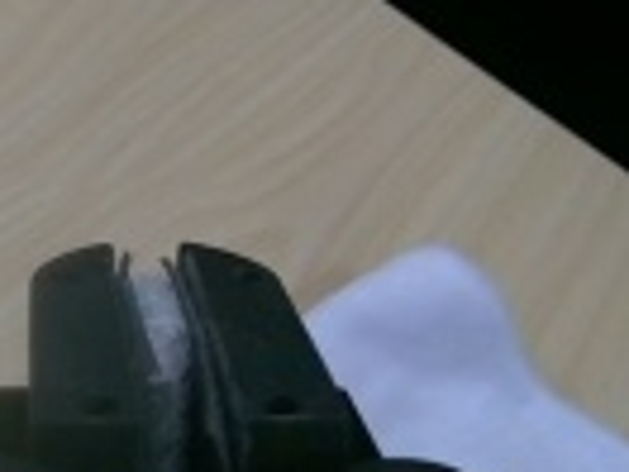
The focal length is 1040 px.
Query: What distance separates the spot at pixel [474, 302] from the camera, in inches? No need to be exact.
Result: 14 in
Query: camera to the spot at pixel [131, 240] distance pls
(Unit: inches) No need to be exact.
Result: 13 in
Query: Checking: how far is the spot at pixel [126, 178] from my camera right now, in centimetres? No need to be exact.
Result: 35 cm
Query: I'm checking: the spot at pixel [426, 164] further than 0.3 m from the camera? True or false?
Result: true
